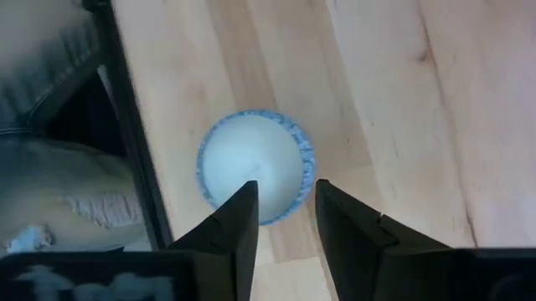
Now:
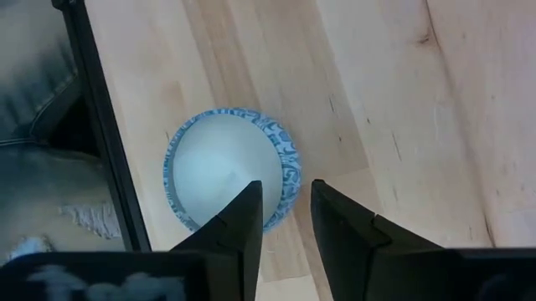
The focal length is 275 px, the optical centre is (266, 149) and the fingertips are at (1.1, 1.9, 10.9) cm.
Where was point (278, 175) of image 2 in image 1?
[299, 168]
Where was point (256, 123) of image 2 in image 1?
[282, 124]
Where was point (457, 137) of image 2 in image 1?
[446, 141]
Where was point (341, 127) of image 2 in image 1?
[349, 129]
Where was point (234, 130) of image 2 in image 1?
[261, 129]
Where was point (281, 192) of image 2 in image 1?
[300, 183]
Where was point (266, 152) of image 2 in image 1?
[289, 149]
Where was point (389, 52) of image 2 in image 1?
[392, 66]
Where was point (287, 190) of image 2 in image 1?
[306, 181]
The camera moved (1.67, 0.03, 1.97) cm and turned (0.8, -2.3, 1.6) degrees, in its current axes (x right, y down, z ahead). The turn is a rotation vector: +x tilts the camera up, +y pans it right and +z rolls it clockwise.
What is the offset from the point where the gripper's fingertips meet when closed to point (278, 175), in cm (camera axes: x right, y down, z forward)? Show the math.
In image 1: (299, 168)
Lens distortion: small
With the camera's turn undone = (299, 168) rotated by (-0.8, 2.3, -1.6) degrees = (311, 171)
Disparity in x = 311 - 278 = 33 px
Pixels from centre = 311 - 266 = 45 px
Depth = (focal length * move right - pixels from centre * move ahead) / disparity = (275 * 1.67 - 45 * 1.97) / 33 = (459.25 - 88.65) / 33 = 370.6 / 33 = 11.2 cm
Right of the camera = (x - centre x) * depth / focal length = (278 - 266) * 11.2 / 275 = 0.5 cm
Down from the camera = (y - centre y) * depth / focal length = (175 - 149) * 11.2 / 275 = 1.1 cm
From the fingertips = (right, down, depth) - fingertips = (0.5, 1.1, 11.2) - (1.1, 1.9, 10.9) = (-0.6, -0.8, 0.3) cm
Between the fingers? maybe
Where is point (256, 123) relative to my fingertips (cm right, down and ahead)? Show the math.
In image 1: (282, 124)
Lens distortion: small
With the camera's turn undone = (282, 124) rotated by (-0.8, 2.3, -1.6) degrees = (292, 127)
Disparity in x = 292 - 256 = 36 px
Pixels from centre = 292 - 266 = 26 px
Depth = (focal length * move right - pixels from centre * move ahead) / disparity = (275 * 1.67 - 26 * 1.97) / 36 = (459.25 - 51.22) / 36 = 408.03 / 36 = 11.3 cm
Right of the camera = (x - centre x) * depth / focal length = (256 - 266) * 11.3 / 275 = -0.4 cm
Down from the camera = (y - centre y) * depth / focal length = (123 - 149) * 11.3 / 275 = -1.1 cm
From the fingertips = (right, down, depth) - fingertips = (-0.4, -1.1, 11.3) - (1.1, 1.9, 10.9) = (-1.5, -3.0, 0.4) cm
Between the fingers? no
